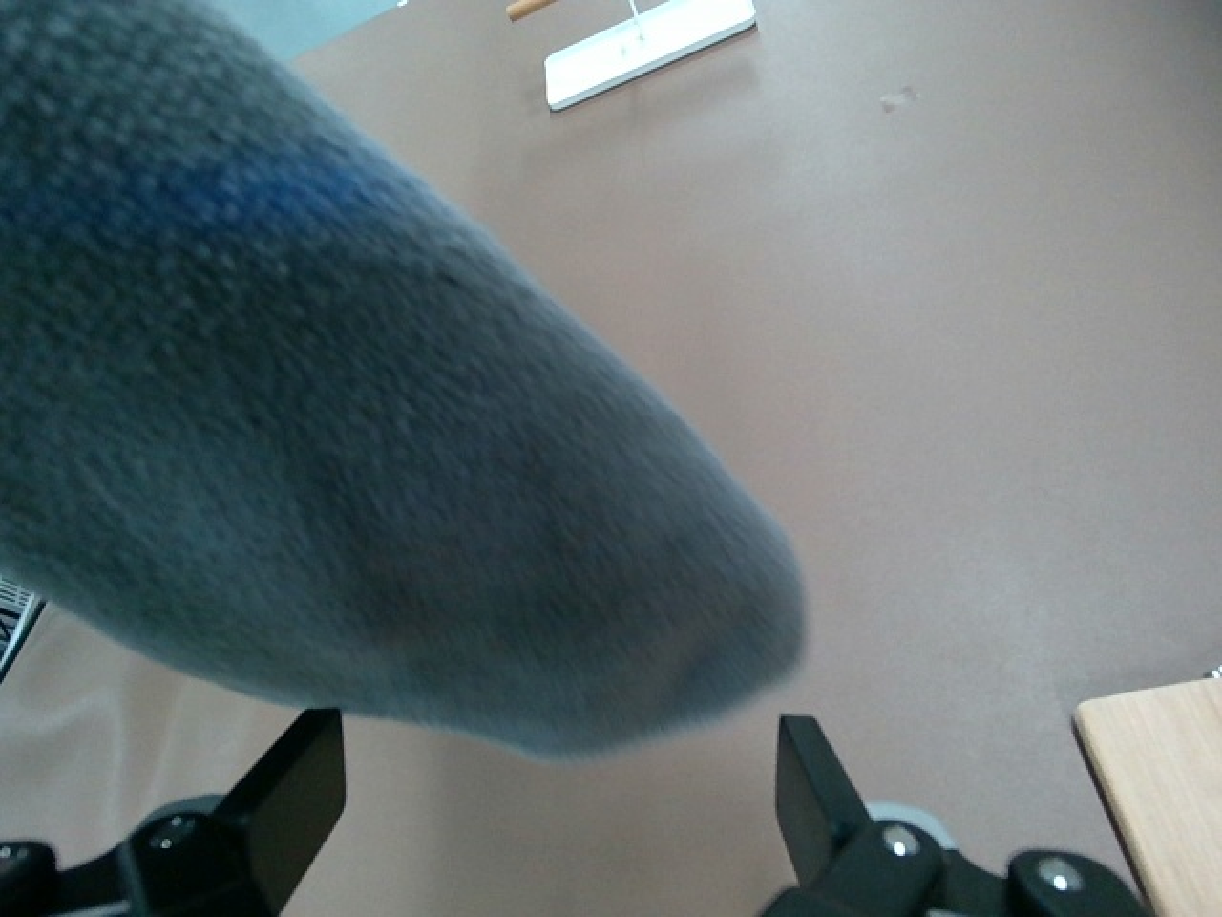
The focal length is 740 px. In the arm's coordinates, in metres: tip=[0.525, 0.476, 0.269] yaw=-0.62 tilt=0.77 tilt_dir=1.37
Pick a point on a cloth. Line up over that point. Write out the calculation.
Cloth: at (344, 438)
Going straight down, the gripper lands at: (567, 730)
Gap right in the picture ≈ -0.001 m
Gap up in the picture ≈ 0.026 m
Picture right, in the arm's axes = (cos(yaw), sin(yaw)) = (cos(-0.62), sin(-0.62)) = (0.814, -0.581)
Picture up, in the arm's axes = (-sin(yaw), cos(yaw)) = (0.581, 0.814)
Move = gap right · picture right + gap up · picture up = -0.001 · (0.814, -0.581) + 0.026 · (0.581, 0.814) = (0.014, 0.022) m
New position = tip + move = (0.525, 0.476) + (0.014, 0.022) = (0.539, 0.498) m
Length of the move = √(0.014² + 0.022²) = 0.026 m
Lined up already (within 0.02 m)? 0.026 ≥ 0.02, so no
